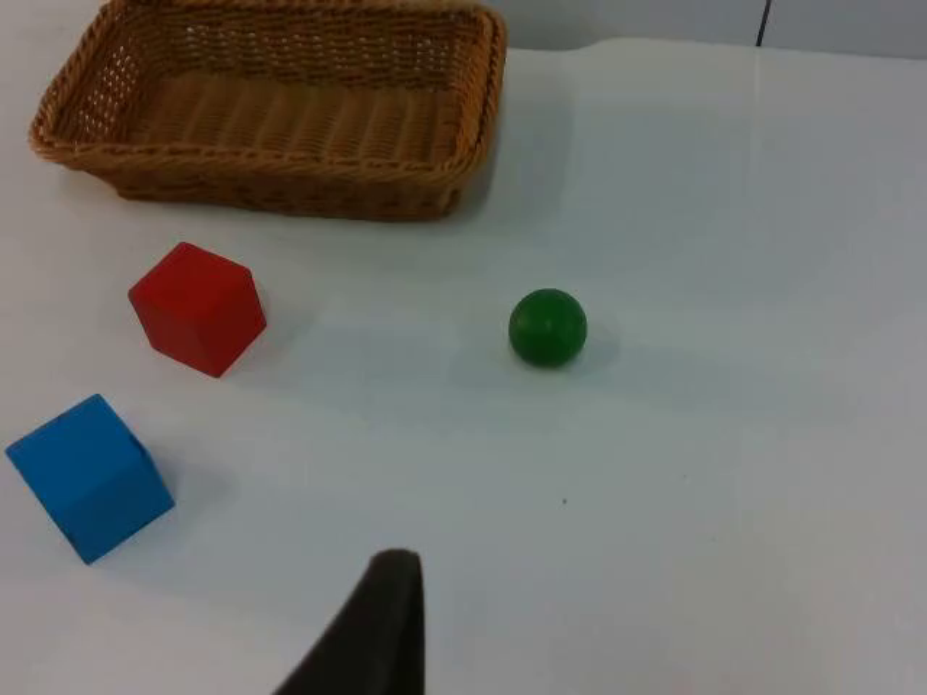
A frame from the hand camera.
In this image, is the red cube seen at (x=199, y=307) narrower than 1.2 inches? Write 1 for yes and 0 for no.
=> 0
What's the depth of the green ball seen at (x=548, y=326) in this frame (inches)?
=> 19 inches.
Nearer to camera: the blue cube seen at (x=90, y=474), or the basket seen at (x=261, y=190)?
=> The blue cube.
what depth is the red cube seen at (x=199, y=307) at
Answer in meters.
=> 0.48 meters.
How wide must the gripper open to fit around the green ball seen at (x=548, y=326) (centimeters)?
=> 4 centimeters.
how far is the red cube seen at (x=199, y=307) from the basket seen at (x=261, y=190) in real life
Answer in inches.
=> 5 inches.
